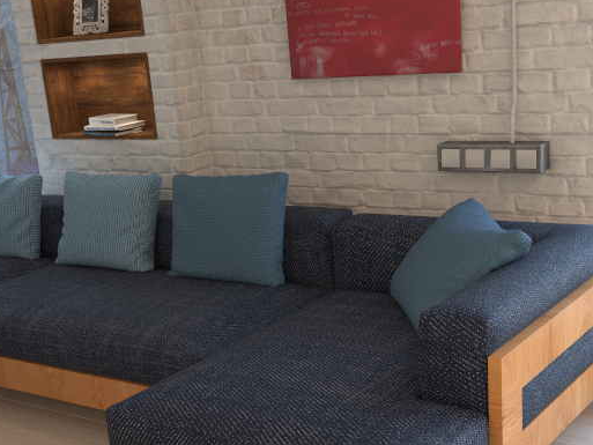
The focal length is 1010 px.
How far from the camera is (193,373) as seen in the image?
294cm

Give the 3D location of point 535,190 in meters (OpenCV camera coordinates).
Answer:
(0.86, -0.11, 3.75)

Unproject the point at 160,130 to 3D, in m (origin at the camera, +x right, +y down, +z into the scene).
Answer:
(-0.60, -0.40, 4.48)

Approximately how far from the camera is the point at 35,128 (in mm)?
4943

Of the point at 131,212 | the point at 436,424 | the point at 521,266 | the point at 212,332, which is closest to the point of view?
the point at 436,424

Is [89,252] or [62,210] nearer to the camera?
[89,252]

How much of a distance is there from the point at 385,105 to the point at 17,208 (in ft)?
5.69

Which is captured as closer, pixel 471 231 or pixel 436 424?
pixel 436 424

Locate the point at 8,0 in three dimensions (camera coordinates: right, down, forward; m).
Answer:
(-1.47, -1.12, 5.24)

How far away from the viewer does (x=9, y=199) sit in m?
4.57

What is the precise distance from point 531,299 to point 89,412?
6.05 feet

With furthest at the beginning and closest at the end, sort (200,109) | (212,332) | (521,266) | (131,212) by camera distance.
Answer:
1. (200,109)
2. (131,212)
3. (212,332)
4. (521,266)

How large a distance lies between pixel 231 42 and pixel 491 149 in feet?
4.18

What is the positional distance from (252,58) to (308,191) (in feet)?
1.97

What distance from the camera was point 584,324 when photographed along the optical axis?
3.03m

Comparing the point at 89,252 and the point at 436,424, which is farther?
the point at 89,252

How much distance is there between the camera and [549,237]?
3.30 m

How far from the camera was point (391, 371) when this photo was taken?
2.83 meters

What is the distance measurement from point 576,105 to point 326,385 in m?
1.48

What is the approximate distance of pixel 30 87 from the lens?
16.1 ft

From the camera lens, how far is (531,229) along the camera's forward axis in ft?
11.1

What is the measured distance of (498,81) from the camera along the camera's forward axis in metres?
3.74

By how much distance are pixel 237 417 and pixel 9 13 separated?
3.33 m
